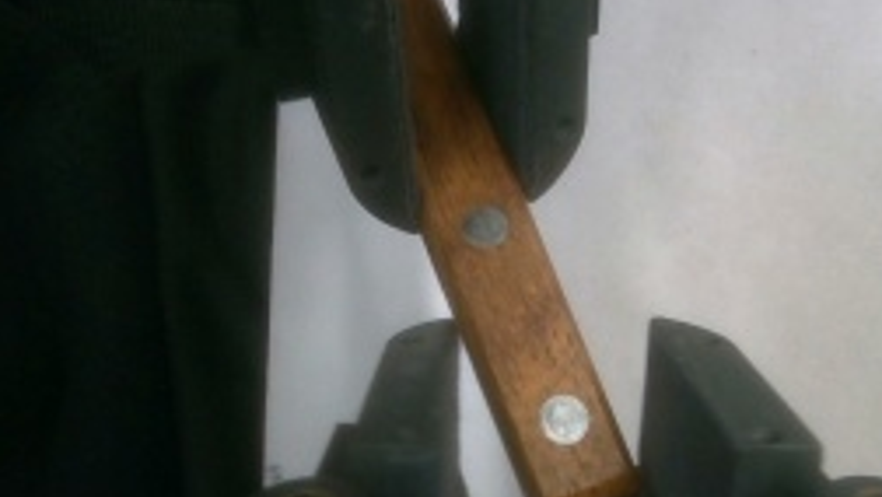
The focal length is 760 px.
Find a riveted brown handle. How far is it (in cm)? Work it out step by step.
Location: (526, 344)
Edges: (427, 240), (524, 201)
Apparent span = √((524 − 427)² + (240 − 201)²) = 105 px
Actual span ≈ 1.3 cm
Depth = focal length × actual span ÷ apparent span = 760 × 1.3 ÷ 105 = 9.4 cm
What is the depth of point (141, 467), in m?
0.17
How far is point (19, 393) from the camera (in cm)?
16.3
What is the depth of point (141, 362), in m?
0.18
